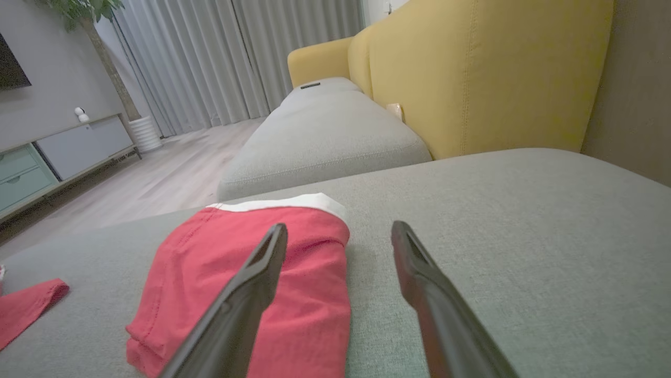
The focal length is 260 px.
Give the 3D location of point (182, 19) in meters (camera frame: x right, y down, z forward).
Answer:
(-1.837, -2.281, 3.002)

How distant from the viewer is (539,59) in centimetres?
46.3

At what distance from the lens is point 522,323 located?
0.17 m

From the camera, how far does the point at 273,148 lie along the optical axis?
27.68 inches

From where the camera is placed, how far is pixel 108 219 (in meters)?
1.48

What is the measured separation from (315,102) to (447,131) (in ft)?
2.41

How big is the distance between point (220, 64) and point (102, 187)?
2111mm

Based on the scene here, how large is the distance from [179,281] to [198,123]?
4.07 metres

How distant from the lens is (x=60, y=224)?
60.96 inches

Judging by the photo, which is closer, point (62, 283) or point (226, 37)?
point (62, 283)

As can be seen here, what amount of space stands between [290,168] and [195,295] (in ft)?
1.58

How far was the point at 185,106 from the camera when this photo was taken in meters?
3.48

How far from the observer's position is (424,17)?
610 mm

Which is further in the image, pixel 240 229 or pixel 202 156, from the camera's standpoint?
pixel 202 156

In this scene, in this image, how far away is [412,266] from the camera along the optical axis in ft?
0.27

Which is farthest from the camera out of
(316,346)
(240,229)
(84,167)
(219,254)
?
(84,167)

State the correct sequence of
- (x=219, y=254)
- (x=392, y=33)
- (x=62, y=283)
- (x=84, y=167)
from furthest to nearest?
(x=84, y=167), (x=392, y=33), (x=62, y=283), (x=219, y=254)

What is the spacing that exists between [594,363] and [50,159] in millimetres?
2828

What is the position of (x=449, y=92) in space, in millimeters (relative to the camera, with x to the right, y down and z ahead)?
(241, -249, 544)

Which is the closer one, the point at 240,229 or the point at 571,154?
the point at 240,229

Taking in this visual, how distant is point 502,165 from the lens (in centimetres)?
37.1

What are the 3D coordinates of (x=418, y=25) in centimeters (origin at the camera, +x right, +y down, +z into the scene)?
(20.9, -46.7, 64.3)

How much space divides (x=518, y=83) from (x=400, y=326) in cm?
53.9
